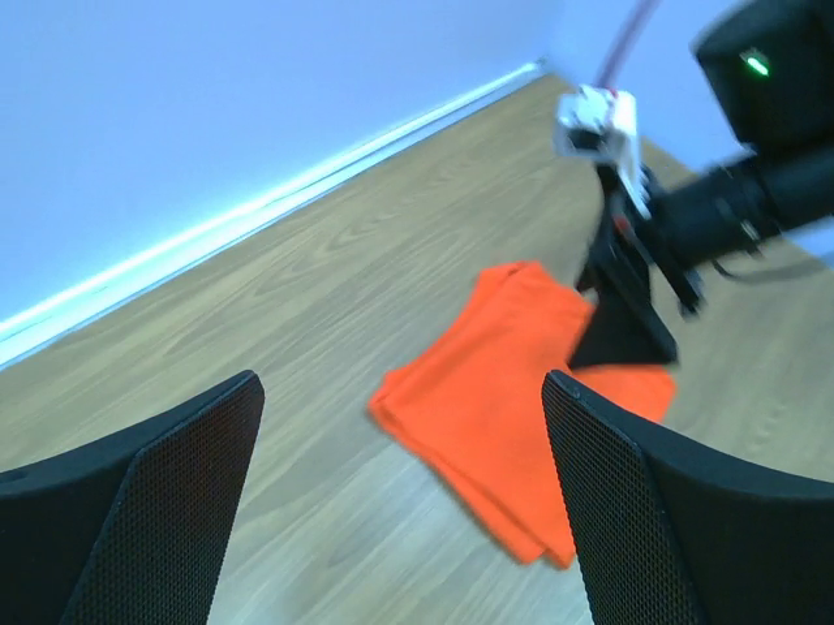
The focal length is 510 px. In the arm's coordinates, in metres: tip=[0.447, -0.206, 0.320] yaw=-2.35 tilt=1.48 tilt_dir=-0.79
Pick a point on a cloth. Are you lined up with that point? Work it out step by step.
Cloth: pixel (461, 406)
Going straight down, the gripper lands at: (353, 553)
Error right in the picture: about 0.093 m
Error up in the picture: about 0.130 m
Picture right, in the arm's axes = (cos(yaw), sin(yaw)) = (cos(-2.35), sin(-2.35)) = (-0.703, -0.711)
Picture up, in the arm's axes = (-sin(yaw), cos(yaw)) = (0.711, -0.703)
Move = error right * picture right + error up * picture up = 0.093 * (-0.703, -0.711) + 0.130 * (0.711, -0.703) = (0.027, -0.158) m
Goal = tip + move = (0.447, -0.206) + (0.027, -0.158) = (0.474, -0.364) m
Distance to move = sqrt(0.027^2 + (-0.158)^2) = 0.160 m
Lined up (within 0.02 m)? 0.160 >= 0.02, so no
